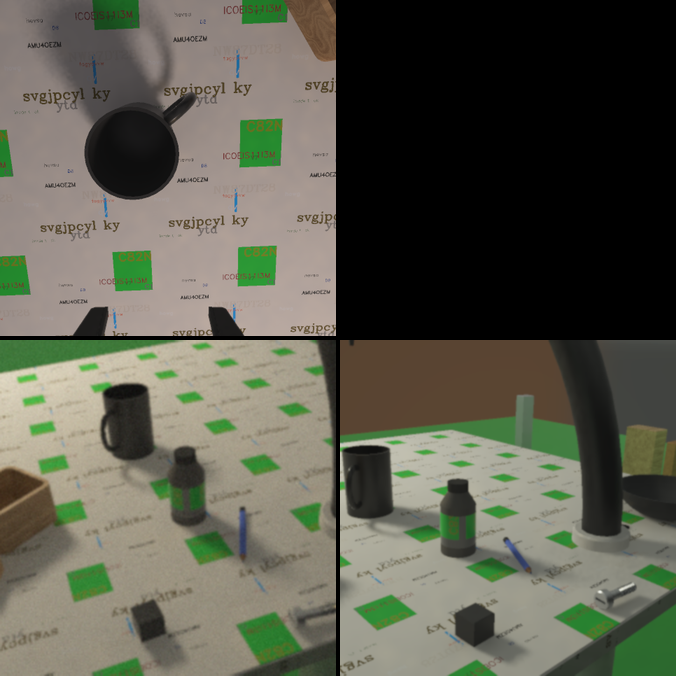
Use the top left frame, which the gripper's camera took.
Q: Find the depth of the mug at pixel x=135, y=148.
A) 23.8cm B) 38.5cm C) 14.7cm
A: B
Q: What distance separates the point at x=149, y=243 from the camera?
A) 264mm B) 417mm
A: B
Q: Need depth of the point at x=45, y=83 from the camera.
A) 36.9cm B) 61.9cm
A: A
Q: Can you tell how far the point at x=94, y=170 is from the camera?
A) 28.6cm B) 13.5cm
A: A
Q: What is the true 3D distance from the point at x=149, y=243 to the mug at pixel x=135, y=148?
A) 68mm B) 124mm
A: B
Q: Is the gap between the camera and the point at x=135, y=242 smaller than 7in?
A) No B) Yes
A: A
